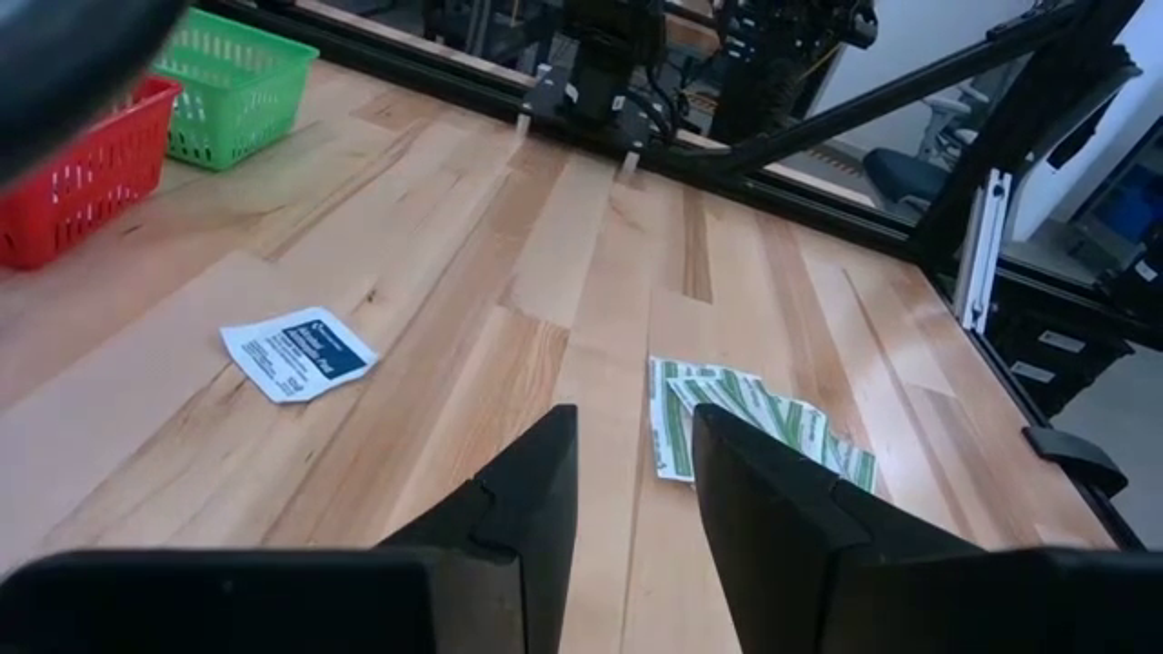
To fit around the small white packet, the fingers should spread 1.9 inches.
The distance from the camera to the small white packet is 9.9 inches.
